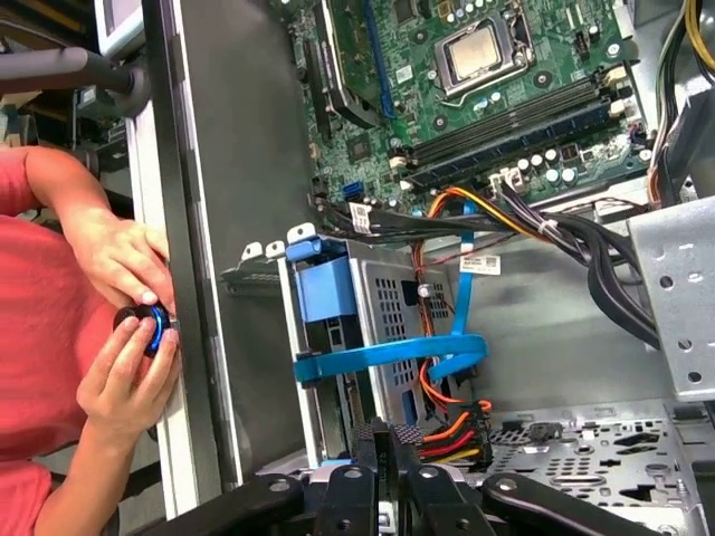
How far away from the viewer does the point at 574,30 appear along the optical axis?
292mm

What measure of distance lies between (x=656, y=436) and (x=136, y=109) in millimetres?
635

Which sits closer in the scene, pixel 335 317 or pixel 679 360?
pixel 679 360

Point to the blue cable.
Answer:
[390,355]

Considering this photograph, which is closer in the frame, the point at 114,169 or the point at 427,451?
the point at 427,451

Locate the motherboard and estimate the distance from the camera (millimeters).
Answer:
(479, 67), 320 millimeters

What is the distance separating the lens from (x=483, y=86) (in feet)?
1.050

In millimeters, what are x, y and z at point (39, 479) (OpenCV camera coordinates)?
(-437, 284, 605)

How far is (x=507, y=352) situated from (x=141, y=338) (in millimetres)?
363

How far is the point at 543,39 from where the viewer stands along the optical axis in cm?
30.3

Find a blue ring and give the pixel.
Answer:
(160, 325)

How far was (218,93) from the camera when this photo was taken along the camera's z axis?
0.958ft

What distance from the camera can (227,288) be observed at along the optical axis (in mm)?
268

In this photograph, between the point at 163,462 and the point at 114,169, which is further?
the point at 114,169

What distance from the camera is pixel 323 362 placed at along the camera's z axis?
0.171 m

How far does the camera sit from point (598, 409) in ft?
0.956

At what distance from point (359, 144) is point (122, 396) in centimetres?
35.1

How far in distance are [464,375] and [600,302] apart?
0.447 feet

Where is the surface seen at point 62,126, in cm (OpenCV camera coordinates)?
(-138.6, -69.9, 206.7)

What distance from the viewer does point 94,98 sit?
73.83 inches
